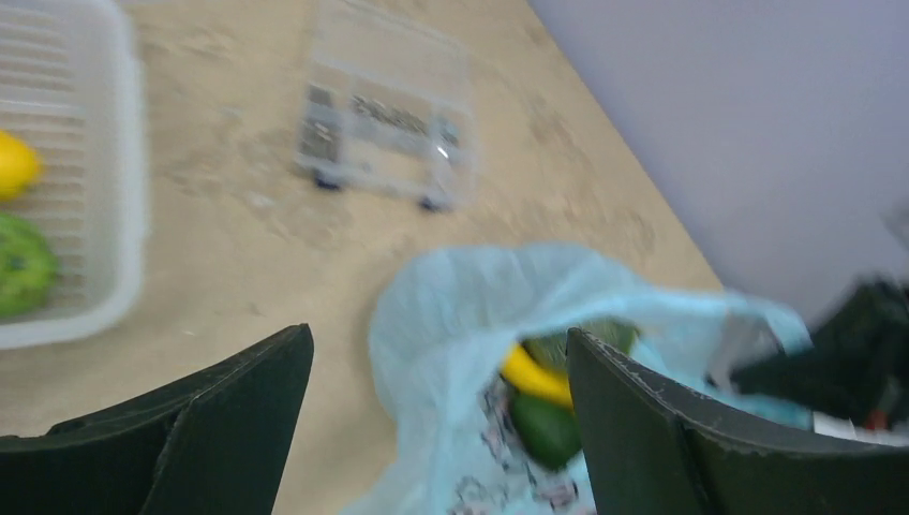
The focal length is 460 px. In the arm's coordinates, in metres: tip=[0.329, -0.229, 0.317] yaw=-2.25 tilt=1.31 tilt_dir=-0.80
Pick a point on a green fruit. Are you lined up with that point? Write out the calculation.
Green fruit: at (21, 263)
Where the gripper would land, going straight down: (297, 424)
Offset right in the image ~ -0.194 m
Offset up in the image ~ 0.083 m
Image right, in the arm's axes = (cos(yaw), sin(yaw)) = (cos(-2.25), sin(-2.25)) = (-0.628, -0.778)
Image up, in the arm's axes = (-sin(yaw), cos(yaw)) = (0.778, -0.628)
Move = offset right * image right + offset up * image up = -0.194 * (-0.628, -0.778) + 0.083 * (0.778, -0.628) = (0.186, 0.099) m
New position = tip + move = (0.329, -0.229) + (0.186, 0.099) = (0.515, -0.130) m
Length of the move = sqrt(0.186**2 + 0.099**2) = 0.211 m
Lined up (within 0.02 m)? 0.211 >= 0.02, so no
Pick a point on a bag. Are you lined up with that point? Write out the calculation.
Bag: at (429, 311)
Where the gripper would land, going straight down: (297, 424)
Offset right in the image ~ 0.090 m
Offset up in the image ~ 0.095 m
Image right, in the arm's axes = (cos(yaw), sin(yaw)) = (cos(-2.25), sin(-2.25)) = (-0.628, -0.778)
Image up, in the arm's axes = (-sin(yaw), cos(yaw)) = (0.778, -0.628)
Move = offset right * image right + offset up * image up = 0.090 * (-0.628, -0.778) + 0.095 * (0.778, -0.628) = (0.017, -0.130) m
New position = tip + move = (0.329, -0.229) + (0.017, -0.130) = (0.346, -0.359) m
Length of the move = sqrt(0.017**2 + (-0.130)**2) = 0.131 m
Lined up (within 0.02 m)? 0.131 >= 0.02, so no
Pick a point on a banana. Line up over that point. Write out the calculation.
Banana: at (533, 372)
Where the gripper would land, going straight down: (297, 424)
Offset right in the image ~ 0.223 m
Offset up in the image ~ 0.059 m
Image right, in the arm's axes = (cos(yaw), sin(yaw)) = (cos(-2.25), sin(-2.25)) = (-0.628, -0.778)
Image up, in the arm's axes = (-sin(yaw), cos(yaw)) = (0.778, -0.628)
Move = offset right * image right + offset up * image up = 0.223 * (-0.628, -0.778) + 0.059 * (0.778, -0.628) = (-0.094, -0.211) m
New position = tip + move = (0.329, -0.229) + (-0.094, -0.211) = (0.235, -0.440) m
Length of the move = sqrt((-0.094)**2 + (-0.211)**2) = 0.231 m
Lined up to begin with (within 0.02 m)? 0.231 >= 0.02, so no
